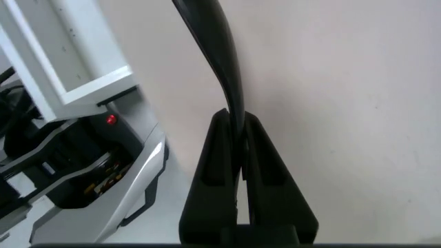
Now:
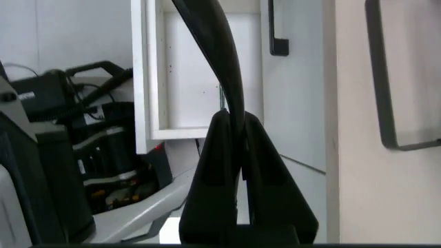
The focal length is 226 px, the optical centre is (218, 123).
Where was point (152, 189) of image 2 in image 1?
[130, 163]
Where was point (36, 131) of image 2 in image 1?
out of view
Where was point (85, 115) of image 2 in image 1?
[33, 120]
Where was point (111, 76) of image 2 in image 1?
hidden
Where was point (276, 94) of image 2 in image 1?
out of view
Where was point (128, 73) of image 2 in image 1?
hidden
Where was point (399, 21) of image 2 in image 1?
out of view
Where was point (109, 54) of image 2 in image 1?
hidden
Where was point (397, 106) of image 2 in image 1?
out of view
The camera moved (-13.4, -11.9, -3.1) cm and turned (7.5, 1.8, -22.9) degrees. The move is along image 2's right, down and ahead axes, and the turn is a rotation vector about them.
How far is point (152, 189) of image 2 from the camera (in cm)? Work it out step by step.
In image 1: (130, 163)
Lens distortion: small
With the camera's turn undone = (130, 163) rotated by (-7.5, -1.8, 22.9) degrees = (105, 154)
Shift in x = 105 - 152 = -47 px
Pixels from centre = 105 - 218 = -113 px
Depth = (focal length · move right - pixels from centre · move ahead) / shift = (226 · (-13.4) - (-113) · (-3.1)) / (-47) = (-3028.4 - 350.3) / (-47) = -3378.7 / (-47) = 71.9 cm
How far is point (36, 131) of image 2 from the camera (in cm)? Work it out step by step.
In image 1: out of view, so can't triangulate
Depth ≈ 25.3 cm
